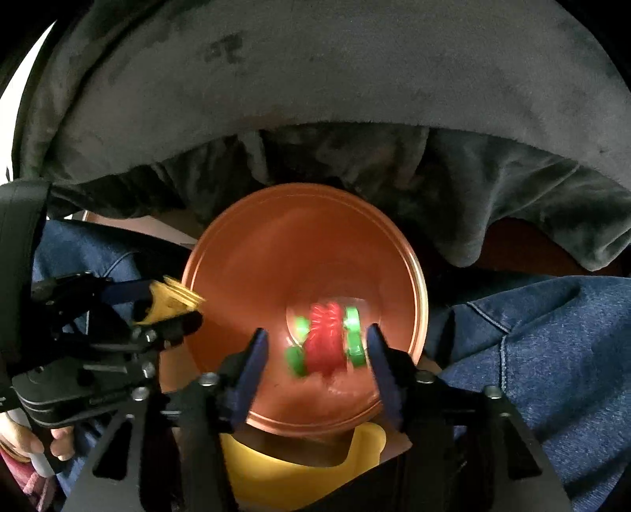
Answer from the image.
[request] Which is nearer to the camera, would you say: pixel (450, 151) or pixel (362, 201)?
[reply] Weighing pixel (450, 151) against pixel (362, 201) for camera distance, the nearer is pixel (450, 151).
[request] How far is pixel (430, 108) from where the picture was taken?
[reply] In camera coordinates, pixel (430, 108) has a depth of 0.084 metres.
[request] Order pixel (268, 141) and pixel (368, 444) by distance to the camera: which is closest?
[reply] Of pixel (268, 141) and pixel (368, 444), the camera is closer to pixel (268, 141).
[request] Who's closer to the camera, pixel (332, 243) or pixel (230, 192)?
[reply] Between pixel (332, 243) and pixel (230, 192), the one that comes first in depth is pixel (230, 192).
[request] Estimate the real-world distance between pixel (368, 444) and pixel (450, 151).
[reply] The distance separating pixel (368, 444) and pixel (450, 151) is roughly 0.416 metres.
